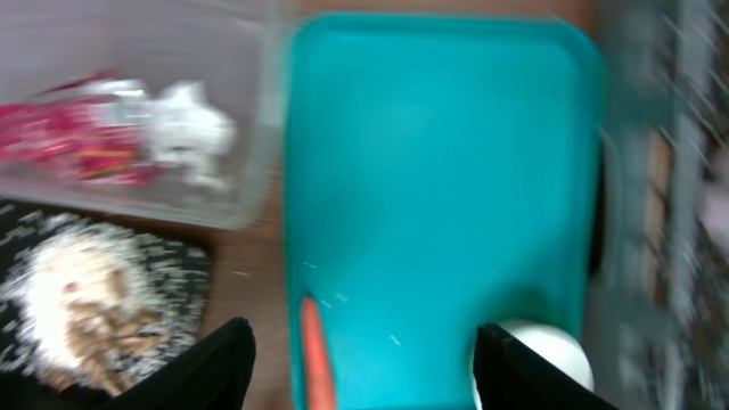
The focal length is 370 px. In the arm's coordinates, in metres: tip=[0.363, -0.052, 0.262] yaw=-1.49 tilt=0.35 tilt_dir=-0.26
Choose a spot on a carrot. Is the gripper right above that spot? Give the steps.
Carrot: pixel (320, 380)
Going straight down, the gripper lands at: (331, 205)
Offset right in the picture ≈ -0.012 m
Offset up in the picture ≈ -0.172 m
Picture right, in the arm's axes = (cos(yaw), sin(yaw)) = (cos(-1.49), sin(-1.49)) = (0.081, -0.997)
Picture up, in the arm's axes = (-sin(yaw), cos(yaw)) = (0.997, 0.081)
Move = offset right · picture right + offset up · picture up = -0.012 · (0.081, -0.997) + (-0.172) · (0.997, 0.081) = (-0.172, -0.002) m
Target = tip + move = (0.363, -0.052) + (-0.172, -0.002) = (0.191, -0.054) m
Distance to move = √((-0.172)² + (-0.002)²) = 0.172 m
Lined up (within 0.02 m)? 0.172 ≥ 0.02, so no
